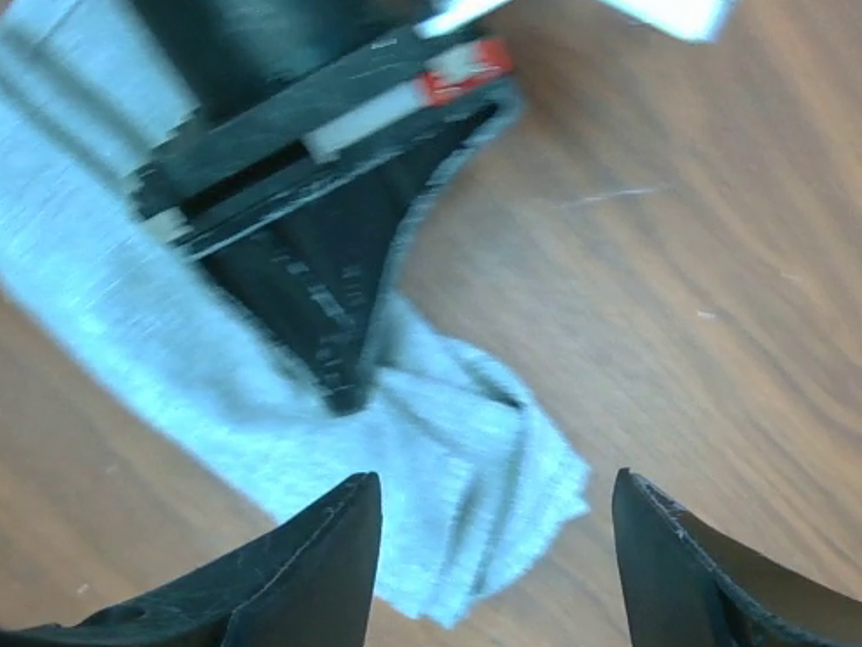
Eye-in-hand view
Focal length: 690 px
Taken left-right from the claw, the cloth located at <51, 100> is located 14cm left.
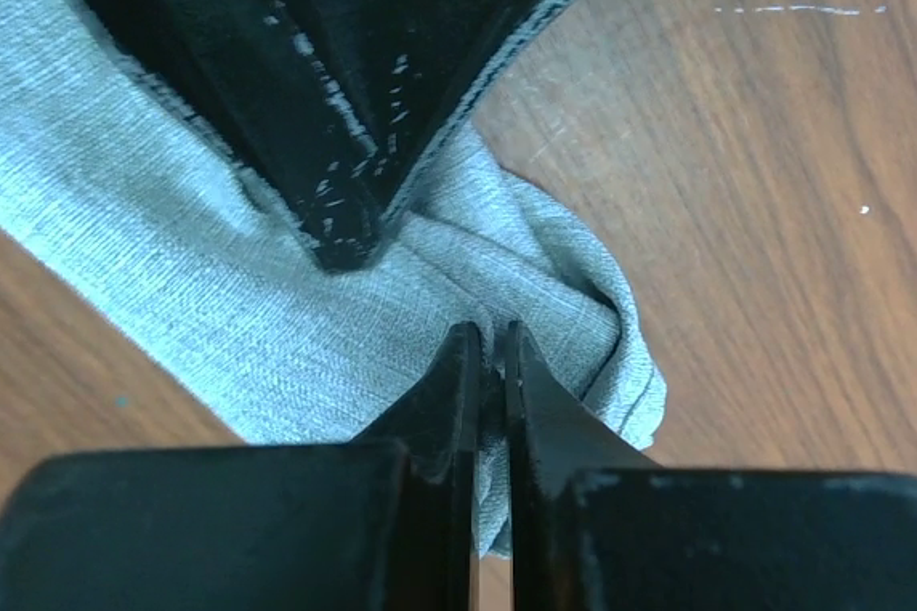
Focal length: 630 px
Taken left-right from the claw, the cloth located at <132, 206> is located 7cm left.
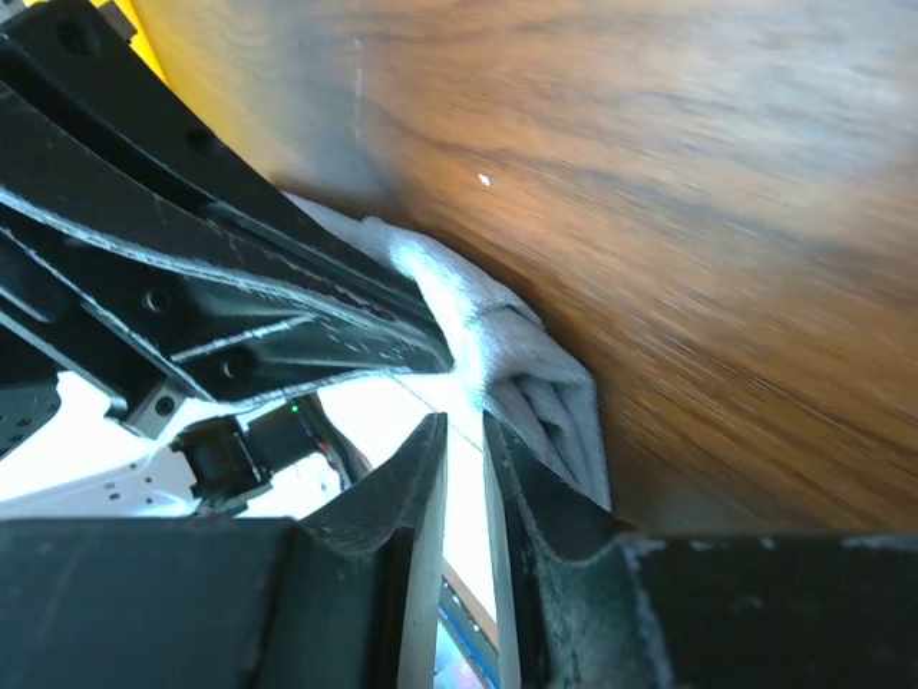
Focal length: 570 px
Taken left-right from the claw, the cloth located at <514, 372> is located 1cm right.
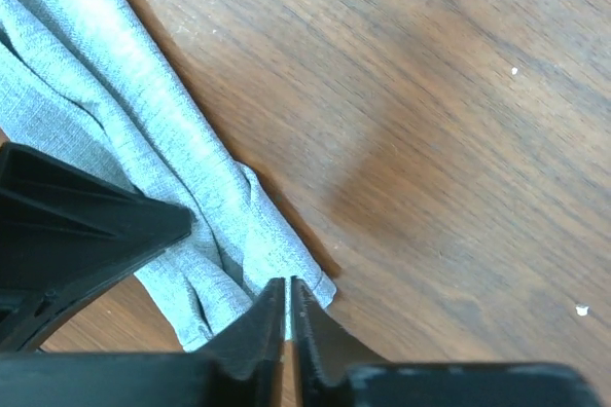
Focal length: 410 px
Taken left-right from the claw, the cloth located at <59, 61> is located 10cm left.
